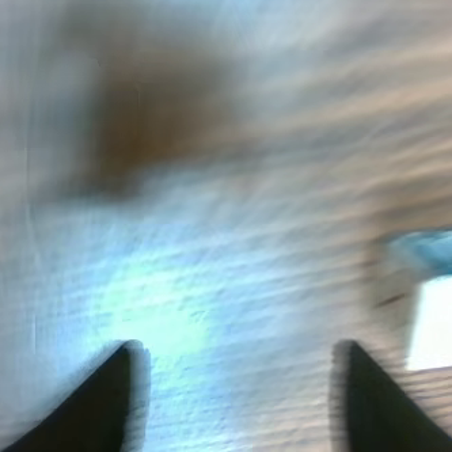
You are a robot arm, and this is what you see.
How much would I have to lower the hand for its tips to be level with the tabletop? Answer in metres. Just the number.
0.042
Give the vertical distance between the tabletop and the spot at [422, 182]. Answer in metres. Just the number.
0.000
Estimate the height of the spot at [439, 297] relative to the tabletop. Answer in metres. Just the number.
0.034
